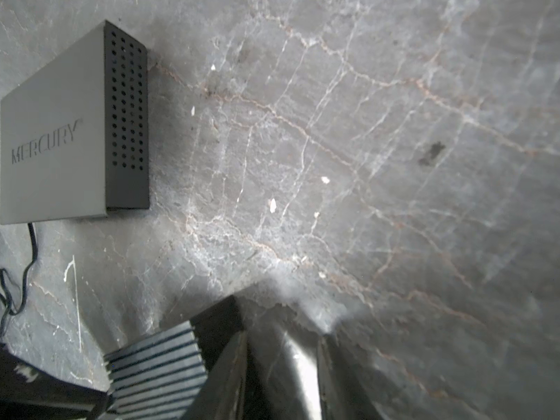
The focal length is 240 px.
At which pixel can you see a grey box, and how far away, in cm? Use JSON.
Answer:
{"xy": [55, 145], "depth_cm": 15.8}

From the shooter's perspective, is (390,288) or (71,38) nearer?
(390,288)

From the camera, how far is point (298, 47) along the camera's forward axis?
0.348 ft

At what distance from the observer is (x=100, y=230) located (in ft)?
0.58

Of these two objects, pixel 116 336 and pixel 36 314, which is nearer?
pixel 116 336

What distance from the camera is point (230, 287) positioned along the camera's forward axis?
120mm

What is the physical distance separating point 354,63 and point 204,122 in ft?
0.27

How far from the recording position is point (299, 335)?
102 millimetres

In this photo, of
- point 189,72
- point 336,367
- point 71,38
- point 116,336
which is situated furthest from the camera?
point 71,38

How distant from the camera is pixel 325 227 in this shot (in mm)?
98

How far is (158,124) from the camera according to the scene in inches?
5.84

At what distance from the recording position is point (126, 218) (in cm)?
16.1

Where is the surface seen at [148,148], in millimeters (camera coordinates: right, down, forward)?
(-84, -37, 152)

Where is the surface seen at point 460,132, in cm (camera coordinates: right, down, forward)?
(6.1, -2.4, 7.8)

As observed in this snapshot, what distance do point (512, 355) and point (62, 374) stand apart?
29.4 centimetres

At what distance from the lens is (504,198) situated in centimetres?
7.3

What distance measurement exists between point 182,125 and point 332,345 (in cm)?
13.1

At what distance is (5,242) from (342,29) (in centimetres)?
38.1
